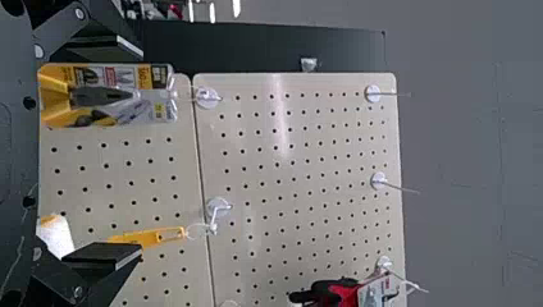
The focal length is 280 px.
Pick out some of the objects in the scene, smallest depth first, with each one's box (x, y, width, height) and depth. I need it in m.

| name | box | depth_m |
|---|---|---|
| white cylindrical object | [36, 215, 38, 43] | 0.279 |
| yellow plastic tool | [38, 73, 79, 55] | 0.293 |
| yellow packaged tool | [38, 64, 139, 64] | 0.294 |
| yellow plastic tool | [108, 226, 79, 23] | 0.332 |
| beige pegboard | [40, 74, 173, 233] | 0.388 |
| metal pegboard hook | [193, 87, 30, 22] | 0.426 |
| metal pegboard hook | [206, 197, 27, 38] | 0.438 |
| beige pegboard | [193, 74, 212, 233] | 0.485 |
| metal pegboard hook | [364, 84, 47, 20] | 0.536 |
| metal pegboard hook | [370, 171, 51, 23] | 0.546 |
| metal pegboard hook | [373, 256, 56, 39] | 0.558 |

